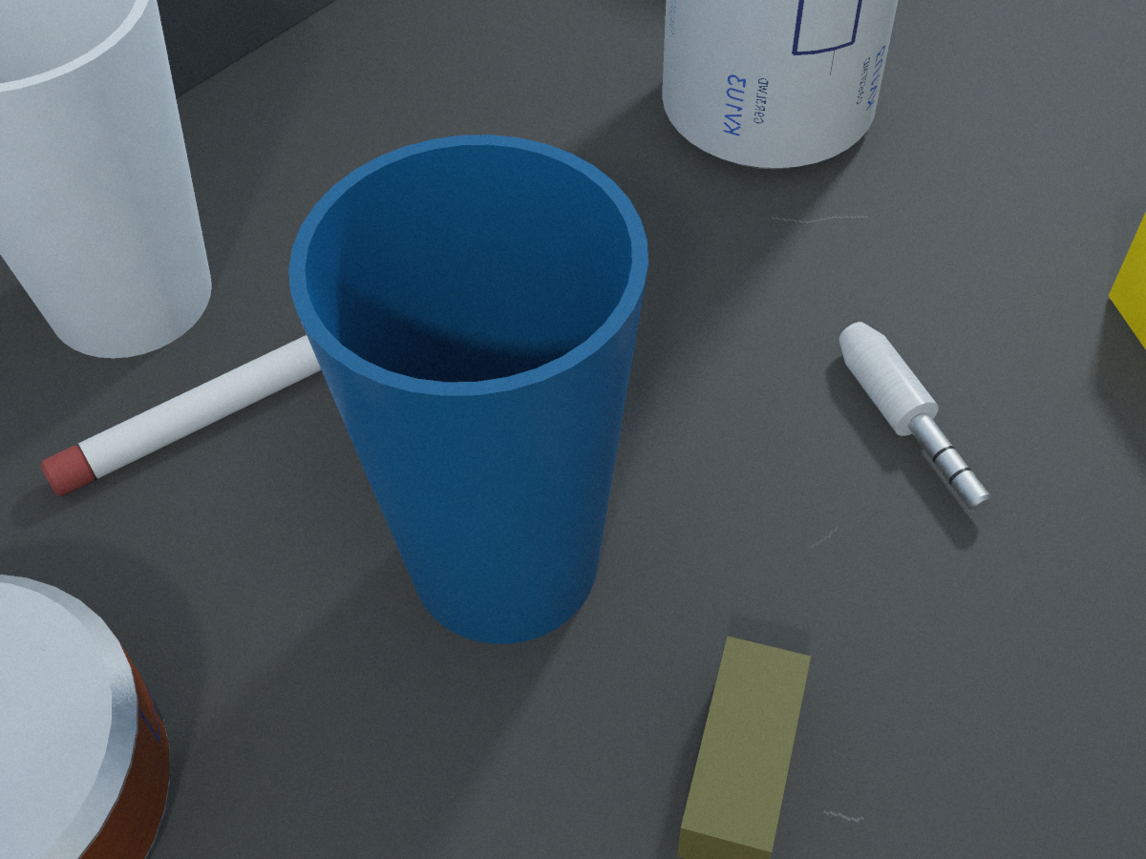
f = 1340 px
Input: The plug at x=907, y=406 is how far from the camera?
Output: 34.9 cm
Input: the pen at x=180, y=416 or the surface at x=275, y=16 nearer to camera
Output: the pen at x=180, y=416
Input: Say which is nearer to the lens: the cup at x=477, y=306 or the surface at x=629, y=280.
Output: the surface at x=629, y=280
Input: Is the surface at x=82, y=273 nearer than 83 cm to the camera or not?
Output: yes
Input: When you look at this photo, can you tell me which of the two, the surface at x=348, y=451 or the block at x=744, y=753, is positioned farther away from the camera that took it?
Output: the surface at x=348, y=451
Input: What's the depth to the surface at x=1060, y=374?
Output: 36.9 cm
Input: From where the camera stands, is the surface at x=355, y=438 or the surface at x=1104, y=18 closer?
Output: the surface at x=355, y=438
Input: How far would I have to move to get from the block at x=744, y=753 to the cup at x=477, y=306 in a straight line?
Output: 11.4 cm
